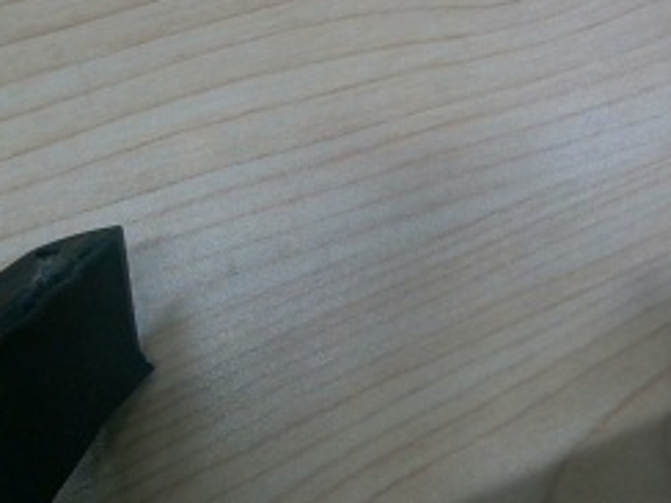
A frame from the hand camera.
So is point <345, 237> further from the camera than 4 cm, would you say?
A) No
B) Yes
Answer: B
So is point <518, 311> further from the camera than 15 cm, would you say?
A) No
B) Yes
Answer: A
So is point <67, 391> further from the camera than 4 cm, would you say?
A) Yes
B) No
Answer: A
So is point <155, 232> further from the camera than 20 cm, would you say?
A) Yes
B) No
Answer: B
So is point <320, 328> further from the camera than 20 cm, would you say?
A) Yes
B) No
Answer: B
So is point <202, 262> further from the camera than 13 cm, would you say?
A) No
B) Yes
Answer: A
